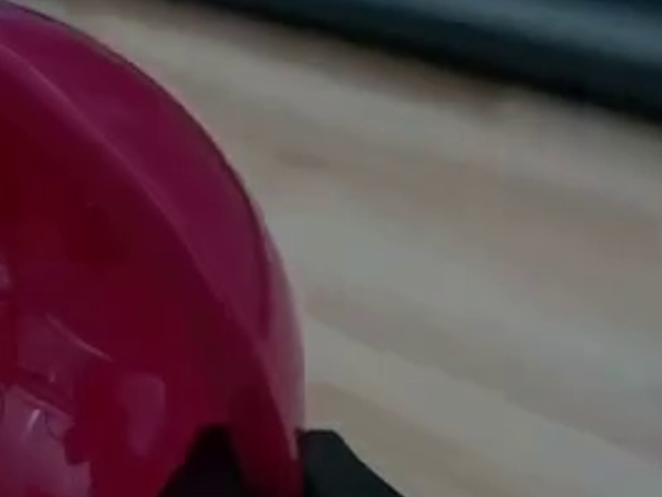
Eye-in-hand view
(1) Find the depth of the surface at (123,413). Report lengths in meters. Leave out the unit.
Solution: 0.140
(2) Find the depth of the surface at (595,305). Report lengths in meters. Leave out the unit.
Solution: 0.307
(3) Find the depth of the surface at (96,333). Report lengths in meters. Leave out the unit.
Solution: 0.139
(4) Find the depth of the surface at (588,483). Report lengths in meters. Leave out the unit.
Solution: 0.271
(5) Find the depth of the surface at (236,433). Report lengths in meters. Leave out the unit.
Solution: 0.087
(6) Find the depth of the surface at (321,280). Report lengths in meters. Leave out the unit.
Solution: 0.325
